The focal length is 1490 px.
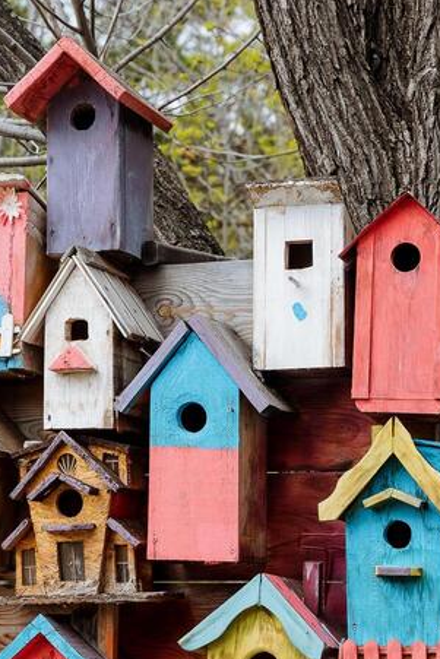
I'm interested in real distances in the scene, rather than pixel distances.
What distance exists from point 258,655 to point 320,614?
197 mm

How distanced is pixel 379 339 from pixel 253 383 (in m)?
0.29

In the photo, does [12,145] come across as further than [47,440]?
Yes

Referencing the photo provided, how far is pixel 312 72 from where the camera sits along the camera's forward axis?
14.0 feet

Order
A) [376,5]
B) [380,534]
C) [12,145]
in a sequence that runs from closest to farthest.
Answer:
[380,534] → [376,5] → [12,145]

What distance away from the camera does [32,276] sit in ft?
11.8

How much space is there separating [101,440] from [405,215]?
34.3 inches

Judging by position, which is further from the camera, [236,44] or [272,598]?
[236,44]

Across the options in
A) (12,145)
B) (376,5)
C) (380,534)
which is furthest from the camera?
(12,145)

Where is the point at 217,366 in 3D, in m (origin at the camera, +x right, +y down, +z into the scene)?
(-0.01, 0.08, 3.38)

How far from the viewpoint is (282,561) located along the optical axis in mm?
3545

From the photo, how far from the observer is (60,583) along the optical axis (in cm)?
344

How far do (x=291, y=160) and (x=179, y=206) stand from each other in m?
4.95

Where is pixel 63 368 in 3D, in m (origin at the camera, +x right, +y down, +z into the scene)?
(-0.37, 0.09, 3.47)

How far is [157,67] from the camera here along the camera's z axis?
10062mm

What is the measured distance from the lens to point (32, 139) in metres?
4.92

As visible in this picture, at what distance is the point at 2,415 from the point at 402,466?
1063mm

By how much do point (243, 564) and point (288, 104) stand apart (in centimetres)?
146

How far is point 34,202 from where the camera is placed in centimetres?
364

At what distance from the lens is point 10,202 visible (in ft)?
11.8

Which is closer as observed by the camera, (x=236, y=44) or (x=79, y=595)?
(x=79, y=595)

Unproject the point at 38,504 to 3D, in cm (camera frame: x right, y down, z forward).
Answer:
(-42, 41, 347)

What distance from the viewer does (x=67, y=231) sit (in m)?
3.64
